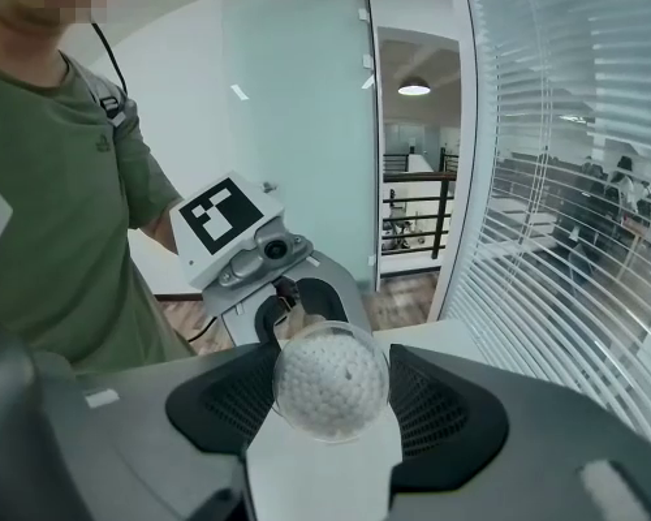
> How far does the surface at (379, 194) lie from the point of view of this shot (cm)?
130.5 cm
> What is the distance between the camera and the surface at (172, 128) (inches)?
40.9 in
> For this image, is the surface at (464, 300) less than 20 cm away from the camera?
no
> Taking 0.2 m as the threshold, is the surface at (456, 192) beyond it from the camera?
yes
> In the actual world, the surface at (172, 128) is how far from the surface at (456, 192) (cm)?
174.3 cm
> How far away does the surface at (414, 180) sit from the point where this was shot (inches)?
56.8 in
